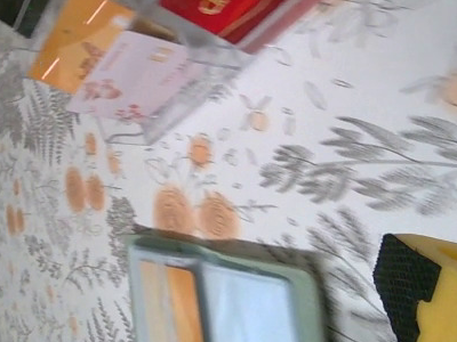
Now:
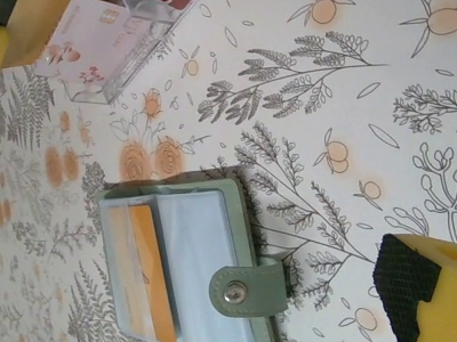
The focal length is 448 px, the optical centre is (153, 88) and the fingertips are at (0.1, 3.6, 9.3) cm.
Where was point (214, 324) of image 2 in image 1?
out of view
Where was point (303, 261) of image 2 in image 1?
out of view
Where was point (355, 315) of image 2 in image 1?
out of view
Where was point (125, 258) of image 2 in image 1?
[157, 321]
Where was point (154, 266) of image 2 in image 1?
[194, 341]
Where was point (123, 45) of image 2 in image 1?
[174, 84]
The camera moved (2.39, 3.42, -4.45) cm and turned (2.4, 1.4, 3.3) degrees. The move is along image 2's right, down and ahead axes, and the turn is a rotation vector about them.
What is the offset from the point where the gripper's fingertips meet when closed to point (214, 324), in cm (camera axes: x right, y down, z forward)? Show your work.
Same point in image 1: out of view, so can't triangulate
Estimated depth ≈ 24.2 cm
Right of the camera ≈ 3.3 cm
Down from the camera ≈ 12.9 cm
Offset = (right, down, depth) − fingertips = (3.3, 12.9, 24.2) − (0.1, 3.6, 9.3) = (3.2, 9.3, 14.9) cm
If I closed now, would that point be between the fingertips? no
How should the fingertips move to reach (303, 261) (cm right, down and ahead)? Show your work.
Same point in image 1: out of view, so can't triangulate
Estimated depth ≈ 20.6 cm
Right of the camera ≈ 7.0 cm
Down from the camera ≈ 8.1 cm
Offset = (right, down, depth) − fingertips = (7.0, 8.1, 20.6) − (0.1, 3.6, 9.3) = (6.9, 4.5, 11.3) cm
If I closed now, would that point be between the fingertips? no
